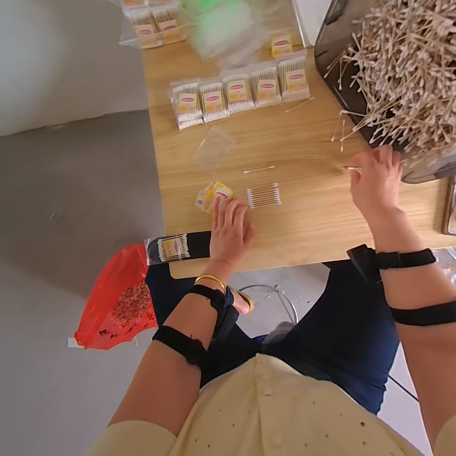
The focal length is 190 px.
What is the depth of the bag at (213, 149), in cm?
46.7
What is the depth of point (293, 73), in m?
0.413
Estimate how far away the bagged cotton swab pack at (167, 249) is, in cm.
47.3
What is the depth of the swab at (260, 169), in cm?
45.5
